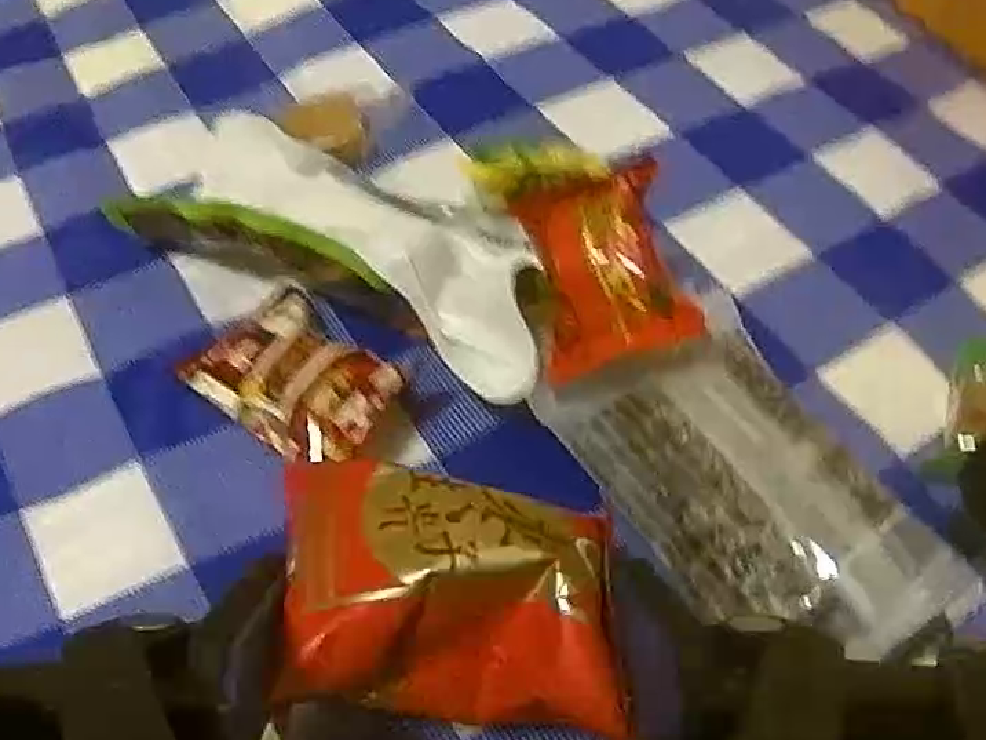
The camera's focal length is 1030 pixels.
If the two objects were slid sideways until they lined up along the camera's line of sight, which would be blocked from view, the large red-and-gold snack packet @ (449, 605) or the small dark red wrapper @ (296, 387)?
the small dark red wrapper
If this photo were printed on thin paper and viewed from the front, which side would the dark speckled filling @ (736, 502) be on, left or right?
right
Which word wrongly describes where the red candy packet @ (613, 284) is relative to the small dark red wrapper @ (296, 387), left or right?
left
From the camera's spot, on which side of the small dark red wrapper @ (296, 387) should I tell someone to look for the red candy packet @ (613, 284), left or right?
right
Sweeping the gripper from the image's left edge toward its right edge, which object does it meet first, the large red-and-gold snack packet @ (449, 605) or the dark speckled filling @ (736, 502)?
the large red-and-gold snack packet
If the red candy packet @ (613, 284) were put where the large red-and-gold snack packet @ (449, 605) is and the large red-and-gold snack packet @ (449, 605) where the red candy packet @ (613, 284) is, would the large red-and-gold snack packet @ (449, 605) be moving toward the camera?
no
